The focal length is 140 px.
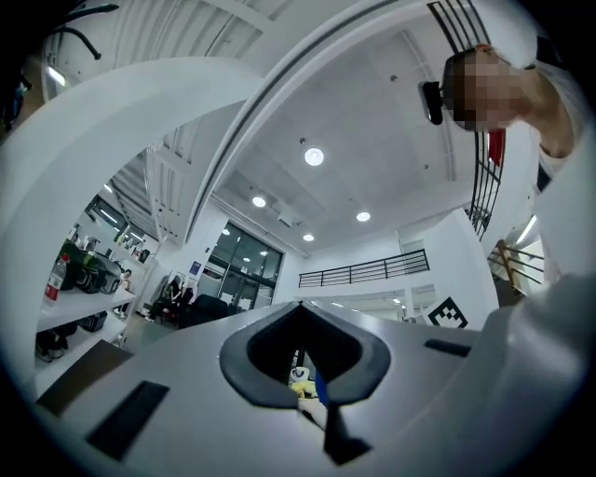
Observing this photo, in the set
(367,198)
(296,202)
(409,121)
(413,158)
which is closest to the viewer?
(409,121)

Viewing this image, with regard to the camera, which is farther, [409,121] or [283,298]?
[283,298]

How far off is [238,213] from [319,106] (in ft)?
16.433

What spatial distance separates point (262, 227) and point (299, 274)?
3274 mm

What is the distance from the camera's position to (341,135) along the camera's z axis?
3.815 meters

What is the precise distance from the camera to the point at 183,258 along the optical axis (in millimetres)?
4059

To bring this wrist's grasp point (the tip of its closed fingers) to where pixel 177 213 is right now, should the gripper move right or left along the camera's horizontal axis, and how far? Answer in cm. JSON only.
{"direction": "left", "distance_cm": 297.7}

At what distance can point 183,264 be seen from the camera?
13.126 ft

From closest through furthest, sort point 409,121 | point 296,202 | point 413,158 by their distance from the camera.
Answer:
point 409,121 → point 413,158 → point 296,202

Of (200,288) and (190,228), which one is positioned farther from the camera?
(200,288)

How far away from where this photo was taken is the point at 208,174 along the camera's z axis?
1624 millimetres

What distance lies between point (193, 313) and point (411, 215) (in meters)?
7.582

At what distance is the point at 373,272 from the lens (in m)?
5.089

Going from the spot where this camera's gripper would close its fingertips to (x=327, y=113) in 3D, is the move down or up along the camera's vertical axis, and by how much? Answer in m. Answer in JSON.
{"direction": "up", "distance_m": 3.603}

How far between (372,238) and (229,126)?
22.081 feet

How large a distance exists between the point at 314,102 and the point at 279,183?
3.243m

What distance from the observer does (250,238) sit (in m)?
6.616

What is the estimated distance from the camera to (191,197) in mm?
1894

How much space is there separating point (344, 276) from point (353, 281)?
56.6 cm

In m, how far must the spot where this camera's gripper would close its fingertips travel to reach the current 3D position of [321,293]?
6.617

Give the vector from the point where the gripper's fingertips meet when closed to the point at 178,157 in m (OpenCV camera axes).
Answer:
(-1.727, -1.134, 1.384)

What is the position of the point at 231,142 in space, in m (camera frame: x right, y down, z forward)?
(-0.793, -1.078, 1.393)

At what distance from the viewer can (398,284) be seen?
415.1 centimetres

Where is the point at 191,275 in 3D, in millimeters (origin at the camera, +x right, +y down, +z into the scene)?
(-3709, 1455, 4061)

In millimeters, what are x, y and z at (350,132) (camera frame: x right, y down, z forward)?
(1618, -3139, 3681)

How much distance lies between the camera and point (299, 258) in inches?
313.87

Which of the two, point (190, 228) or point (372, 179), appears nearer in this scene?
point (190, 228)
